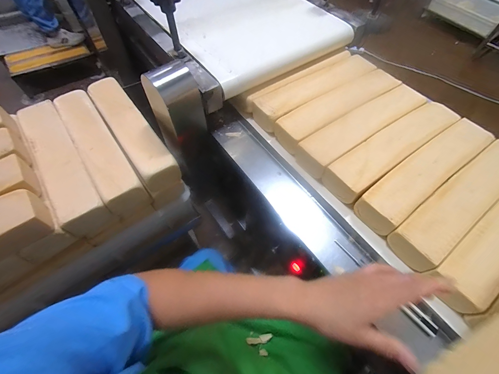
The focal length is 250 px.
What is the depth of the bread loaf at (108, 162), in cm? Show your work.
Endpoints: (63, 95), (134, 213)
True size ≈ 32.3 cm
Size in pixels = √((134 − 63)² + (213 − 95)²) = 138 px
Depth = focal length × true size / size in pixels = 250 × 32.3 / 138 = 58.5 cm
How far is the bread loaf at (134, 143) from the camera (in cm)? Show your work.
Endpoints: (102, 79), (170, 187)
True size ≈ 30.9 cm
Size in pixels = √((170 − 102)² + (187 − 79)²) = 128 px
Depth = focal length × true size / size in pixels = 250 × 30.9 / 128 = 60.4 cm
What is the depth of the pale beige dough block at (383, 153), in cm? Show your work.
Endpoints: (330, 192), (441, 104)
True size ≈ 30.8 cm
Size in pixels = √((441 − 330)² + (192 − 104)²) = 142 px
Depth = focal length × true size / size in pixels = 250 × 30.8 / 142 = 54.2 cm
